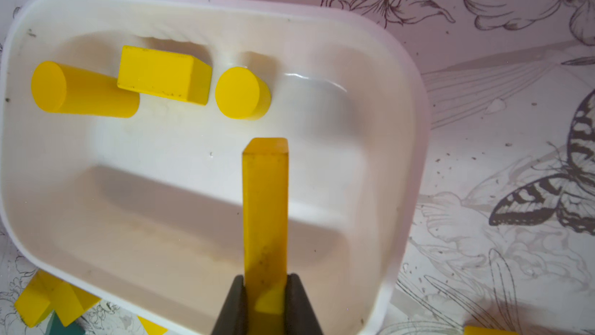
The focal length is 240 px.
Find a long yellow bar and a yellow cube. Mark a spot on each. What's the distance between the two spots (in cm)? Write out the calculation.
Long yellow bar: at (265, 155), depth ~ 7.8 cm
Yellow cube: at (171, 75), depth ~ 16.4 cm
Gap in the image plane ~ 7.9 cm
Depth gap = 16.4 - 7.8 = 8.6 cm
Straight-line distance = sqrt(gap in the image plane**2 + depth gap**2) = sqrt(7.9**2 + 8.6**2) = 11.7 cm
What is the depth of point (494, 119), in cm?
14.8
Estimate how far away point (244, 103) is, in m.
0.153
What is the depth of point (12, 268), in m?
0.262
